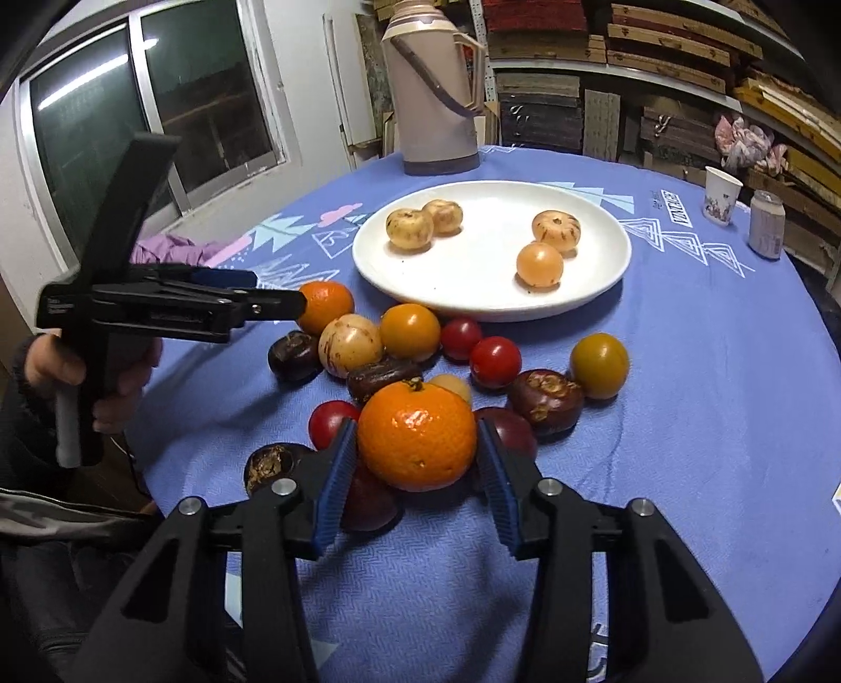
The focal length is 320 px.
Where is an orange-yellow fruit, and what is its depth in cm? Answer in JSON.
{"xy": [416, 432], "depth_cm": 10.6}
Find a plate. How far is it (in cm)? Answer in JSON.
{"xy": [465, 273], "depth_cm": 26.9}
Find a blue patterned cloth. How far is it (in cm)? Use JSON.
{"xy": [407, 608], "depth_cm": 10.5}
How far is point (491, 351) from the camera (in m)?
0.176
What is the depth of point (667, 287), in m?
0.229
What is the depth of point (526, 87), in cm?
102.3
